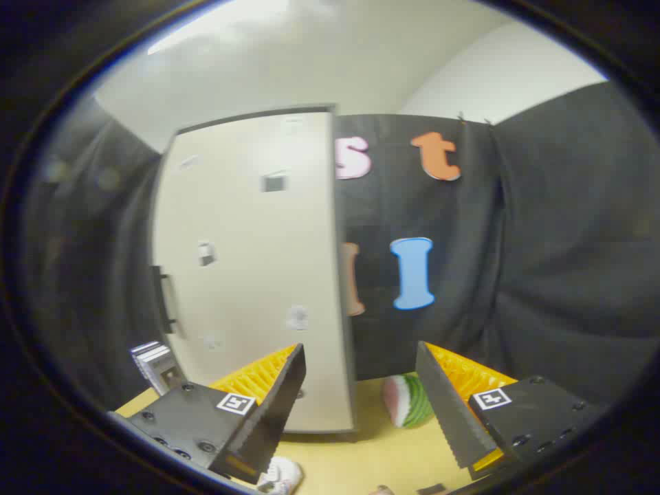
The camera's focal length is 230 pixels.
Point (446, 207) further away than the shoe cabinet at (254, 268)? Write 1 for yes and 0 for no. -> 1
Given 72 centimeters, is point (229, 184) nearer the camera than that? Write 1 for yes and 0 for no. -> 1
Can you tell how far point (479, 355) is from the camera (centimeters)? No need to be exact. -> 74 centimeters.
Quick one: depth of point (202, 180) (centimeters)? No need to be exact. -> 36 centimeters.
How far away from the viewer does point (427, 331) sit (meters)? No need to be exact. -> 0.80 meters.
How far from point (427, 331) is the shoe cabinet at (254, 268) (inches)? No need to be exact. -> 30 inches.
